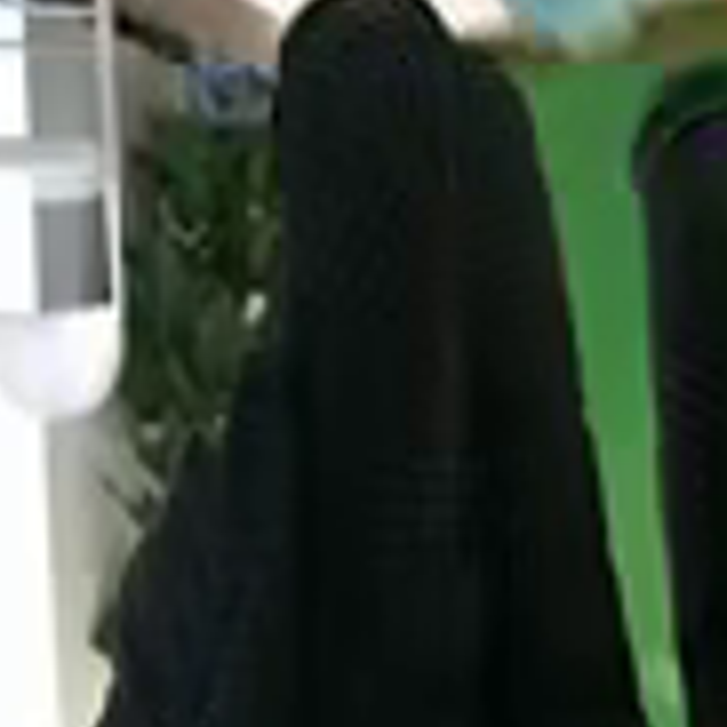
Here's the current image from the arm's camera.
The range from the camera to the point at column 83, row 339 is 2.61 m.
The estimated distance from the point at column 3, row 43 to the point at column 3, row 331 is 0.47 m.
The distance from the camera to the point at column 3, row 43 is 2.77 m.
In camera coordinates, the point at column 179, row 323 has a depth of 2.84 m.
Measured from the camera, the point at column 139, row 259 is 2.87 m away.
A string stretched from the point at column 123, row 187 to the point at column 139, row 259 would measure 0.12 m.
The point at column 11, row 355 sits 2.61 m from the camera.
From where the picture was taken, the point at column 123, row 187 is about 2.82 m away.
